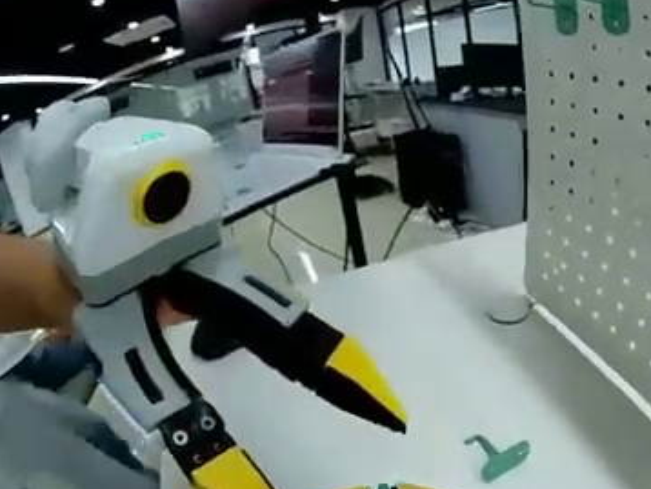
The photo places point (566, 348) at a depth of 31.5 centimeters.
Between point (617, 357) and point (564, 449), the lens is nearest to point (564, 449).
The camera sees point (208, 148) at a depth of 14.8 centimeters.
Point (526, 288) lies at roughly 39.2 centimeters from the camera.
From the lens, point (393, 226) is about 259.2 centimeters away.
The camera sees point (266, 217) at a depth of 339.6 centimeters.
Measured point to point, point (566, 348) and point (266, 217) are 319.3 centimeters apart.
